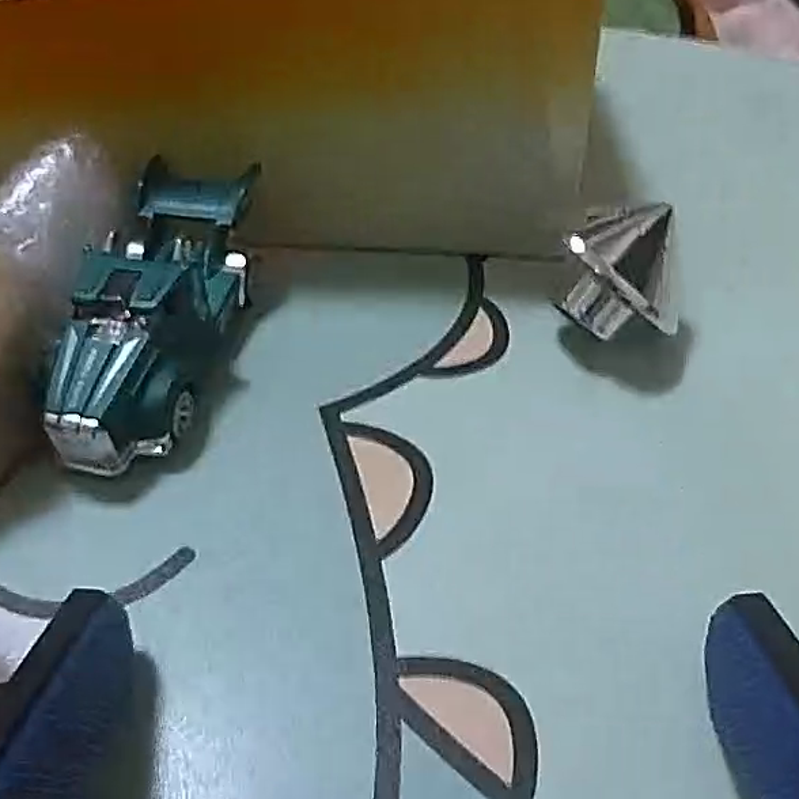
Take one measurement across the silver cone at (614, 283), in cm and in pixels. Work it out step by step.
Actual size ≈ 2.7 cm
Opposite edges: (613, 209), (616, 338)
Size in pixels = √((616 - 613)² + (338 - 209)²) = 129 px
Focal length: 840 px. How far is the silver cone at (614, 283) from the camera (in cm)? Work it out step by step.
Distance = focal length × actual size / size in pixels = 840 × 2.7 / 129 = 17.6 cm
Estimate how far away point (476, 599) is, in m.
0.13
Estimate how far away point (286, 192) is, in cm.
18.2
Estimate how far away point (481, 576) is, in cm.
13.3
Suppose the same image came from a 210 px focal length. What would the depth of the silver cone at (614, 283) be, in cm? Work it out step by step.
Distance = focal length × actual size / size in pixels = 210 × 2.7 / 129 = 4.4 cm
